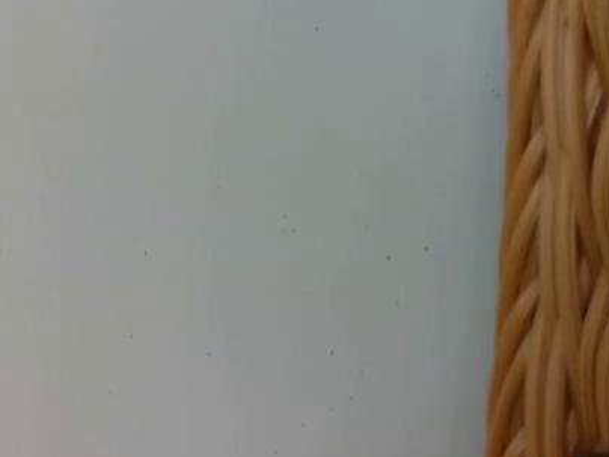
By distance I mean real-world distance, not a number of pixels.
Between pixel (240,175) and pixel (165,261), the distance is 3 centimeters.
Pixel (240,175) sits 24 centimeters from the camera.
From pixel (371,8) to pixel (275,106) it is 4 centimeters.
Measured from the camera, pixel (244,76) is 24 centimeters away.
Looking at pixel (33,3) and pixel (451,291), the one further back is pixel (451,291).
